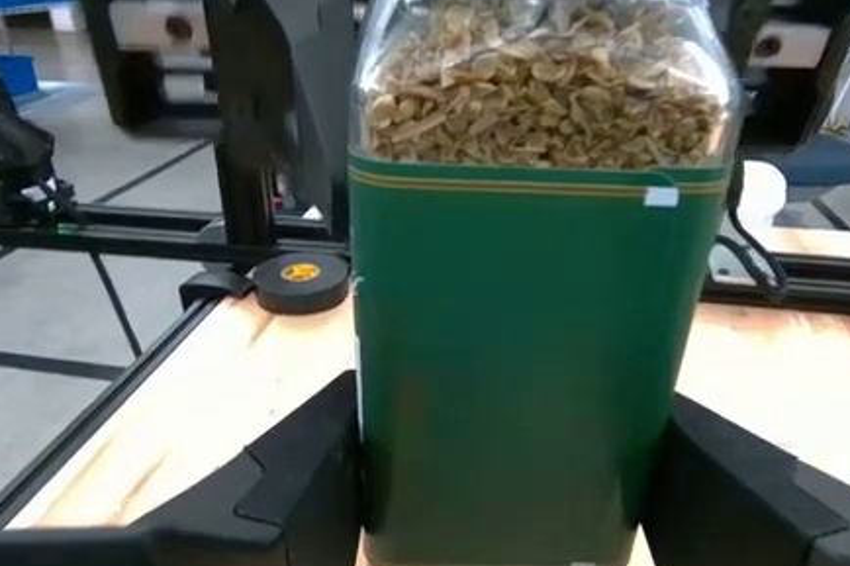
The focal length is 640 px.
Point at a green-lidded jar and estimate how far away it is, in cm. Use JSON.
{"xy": [545, 91], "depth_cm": 6.5}
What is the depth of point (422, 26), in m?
0.07
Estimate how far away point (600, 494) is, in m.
0.09
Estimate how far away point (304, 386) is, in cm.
41.9
